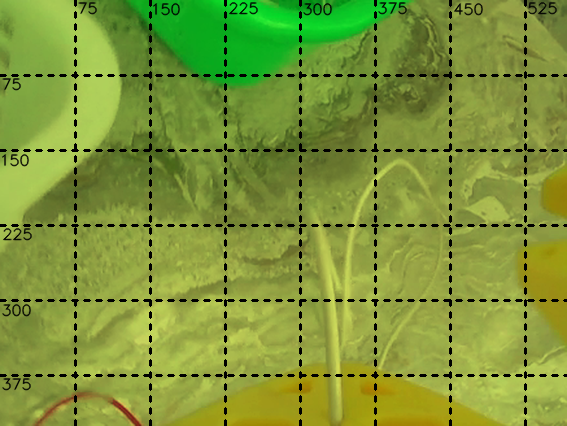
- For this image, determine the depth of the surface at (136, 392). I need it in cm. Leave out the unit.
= 22.7
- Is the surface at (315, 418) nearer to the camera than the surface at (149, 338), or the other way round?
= surface at (315, 418)
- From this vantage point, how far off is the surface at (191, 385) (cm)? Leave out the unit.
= 23.6
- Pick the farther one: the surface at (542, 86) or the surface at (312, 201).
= surface at (542, 86)
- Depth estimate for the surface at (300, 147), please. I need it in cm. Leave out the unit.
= 30.7
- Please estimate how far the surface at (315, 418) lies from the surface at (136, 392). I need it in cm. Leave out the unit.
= 17.9
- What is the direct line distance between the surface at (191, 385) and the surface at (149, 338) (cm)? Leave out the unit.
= 2.8
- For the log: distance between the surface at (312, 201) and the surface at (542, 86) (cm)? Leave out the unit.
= 26.8
